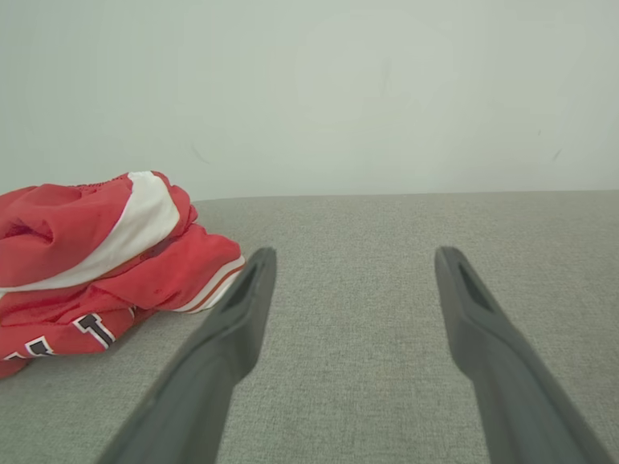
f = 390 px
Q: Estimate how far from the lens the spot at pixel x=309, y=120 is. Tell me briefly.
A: About 63.8 centimeters from the camera.
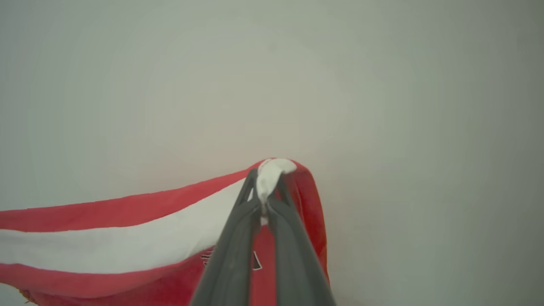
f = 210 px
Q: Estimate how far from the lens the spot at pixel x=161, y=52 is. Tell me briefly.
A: About 22.8 centimeters from the camera.
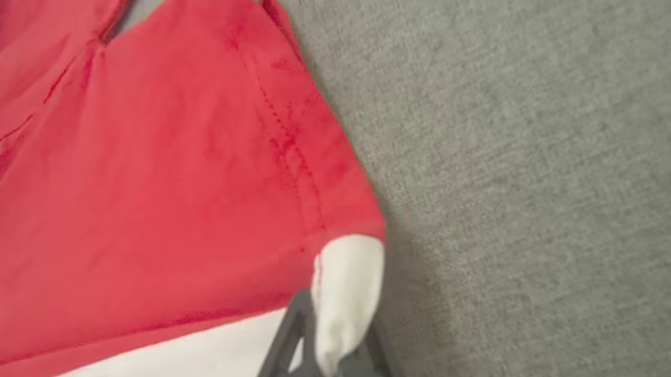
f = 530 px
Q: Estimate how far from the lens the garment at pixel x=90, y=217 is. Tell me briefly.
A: About 18.8 centimeters from the camera.
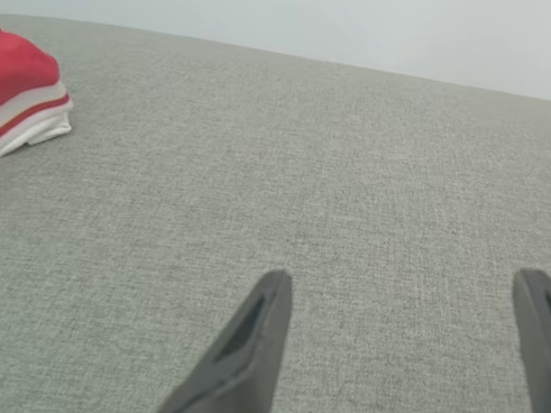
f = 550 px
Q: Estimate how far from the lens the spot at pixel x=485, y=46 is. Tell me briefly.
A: About 60.3 centimeters from the camera.
